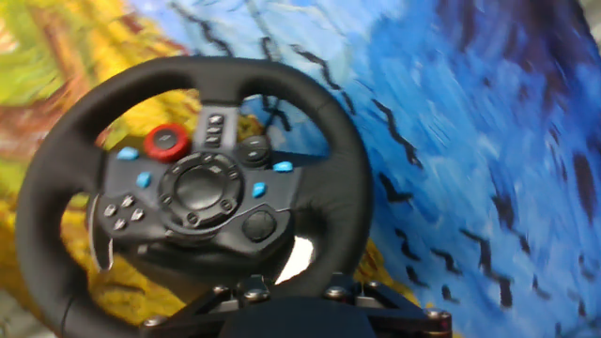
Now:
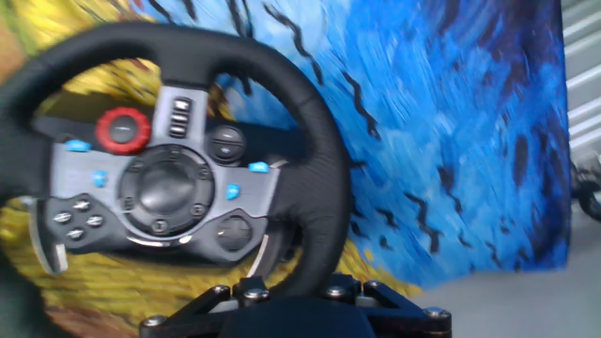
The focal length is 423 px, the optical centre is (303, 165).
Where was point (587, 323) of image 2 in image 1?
out of view
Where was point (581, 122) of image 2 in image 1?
out of view
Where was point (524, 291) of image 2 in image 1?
out of view
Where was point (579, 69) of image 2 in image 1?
out of view
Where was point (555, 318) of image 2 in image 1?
out of view
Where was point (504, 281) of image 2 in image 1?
out of view
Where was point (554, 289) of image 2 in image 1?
out of view
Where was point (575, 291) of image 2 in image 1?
out of view
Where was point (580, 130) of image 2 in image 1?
out of view
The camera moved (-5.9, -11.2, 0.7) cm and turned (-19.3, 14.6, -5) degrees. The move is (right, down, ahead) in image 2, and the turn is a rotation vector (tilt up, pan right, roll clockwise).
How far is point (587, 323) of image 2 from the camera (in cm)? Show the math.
Same point in image 1: out of view, so can't triangulate
Estimated depth ≈ 61.3 cm
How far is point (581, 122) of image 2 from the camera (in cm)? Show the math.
Same point in image 1: out of view, so can't triangulate
Estimated depth ≈ 46.8 cm
